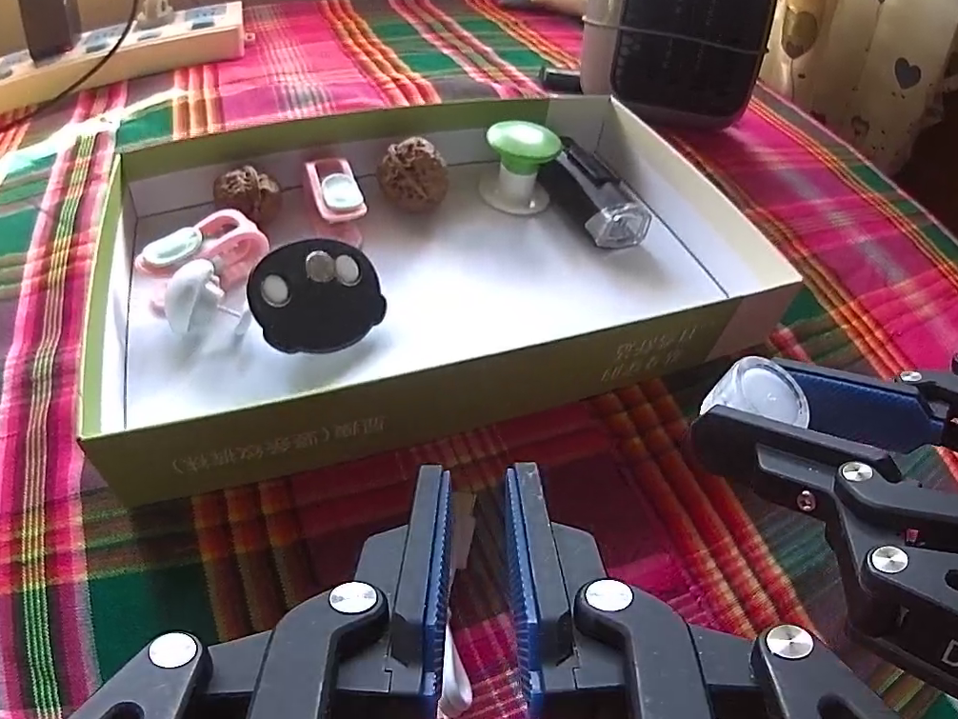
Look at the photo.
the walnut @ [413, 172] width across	0.03 meters
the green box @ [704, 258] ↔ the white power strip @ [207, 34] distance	0.35 meters
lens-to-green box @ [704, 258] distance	0.25 meters
